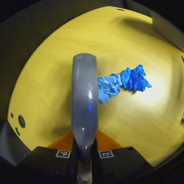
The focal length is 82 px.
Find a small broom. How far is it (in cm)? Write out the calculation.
Pixel: (84, 97)
Edges: (71, 118), (98, 118)
Apparent span = 98 - 71 = 27 px
Actual span ≈ 3.6 cm
Depth = focal length × actual span / apparent span = 82 × 3.6 / 27 = 10.9 cm
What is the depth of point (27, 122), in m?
0.197
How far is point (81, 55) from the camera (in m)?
0.115
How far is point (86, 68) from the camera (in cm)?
11.3
